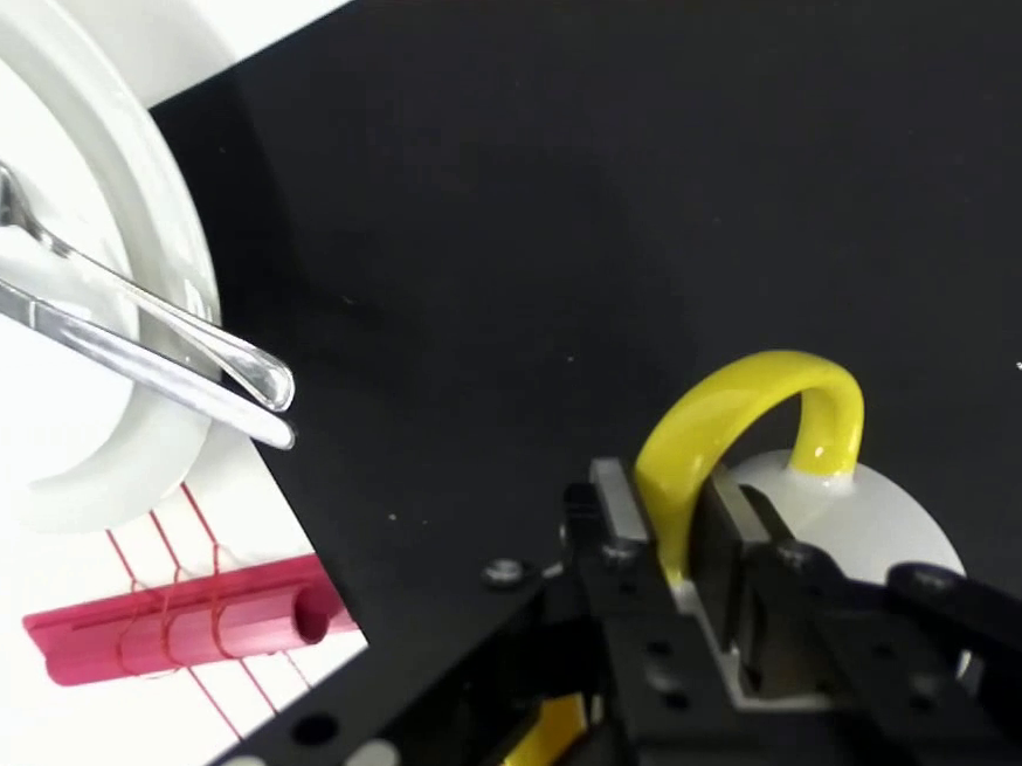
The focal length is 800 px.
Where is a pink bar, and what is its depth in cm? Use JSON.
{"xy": [263, 608], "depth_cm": 34.4}
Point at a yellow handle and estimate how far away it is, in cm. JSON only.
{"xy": [773, 374], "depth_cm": 16.3}
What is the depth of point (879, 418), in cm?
26.6
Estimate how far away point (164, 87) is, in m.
0.272
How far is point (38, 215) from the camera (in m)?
0.289
